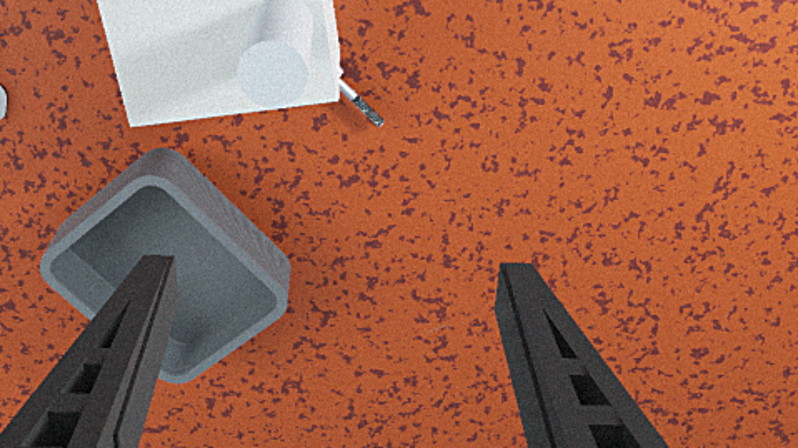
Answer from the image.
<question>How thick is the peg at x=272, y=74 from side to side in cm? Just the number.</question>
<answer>2.9</answer>
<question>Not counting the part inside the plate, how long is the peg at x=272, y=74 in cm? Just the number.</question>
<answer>6.5</answer>
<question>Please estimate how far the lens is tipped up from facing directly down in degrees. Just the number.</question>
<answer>31</answer>
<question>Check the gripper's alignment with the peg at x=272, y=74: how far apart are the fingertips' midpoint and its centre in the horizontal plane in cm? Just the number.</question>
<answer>7.1</answer>
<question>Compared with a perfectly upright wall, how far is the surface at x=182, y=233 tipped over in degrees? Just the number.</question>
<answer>90</answer>
